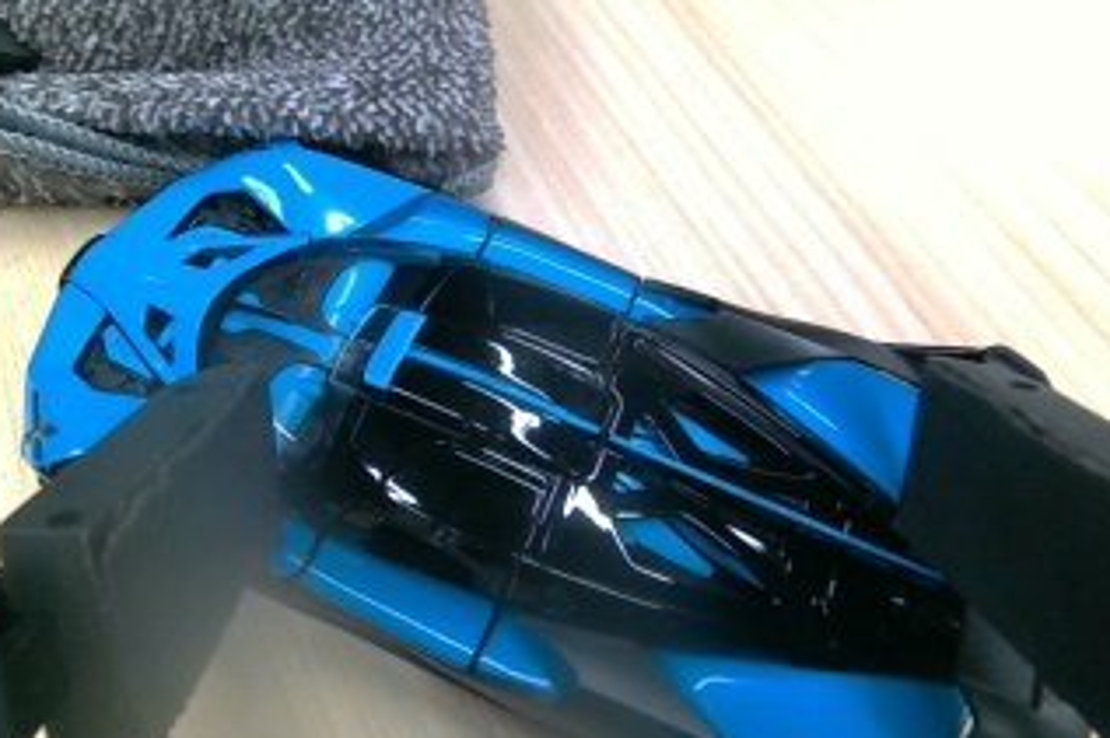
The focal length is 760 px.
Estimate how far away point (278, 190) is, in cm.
10.9
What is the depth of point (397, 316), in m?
0.10
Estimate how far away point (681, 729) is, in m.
0.08
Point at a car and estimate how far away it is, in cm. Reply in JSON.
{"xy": [590, 452], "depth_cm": 8.5}
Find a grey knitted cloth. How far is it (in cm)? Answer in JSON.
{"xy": [222, 43], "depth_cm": 13.3}
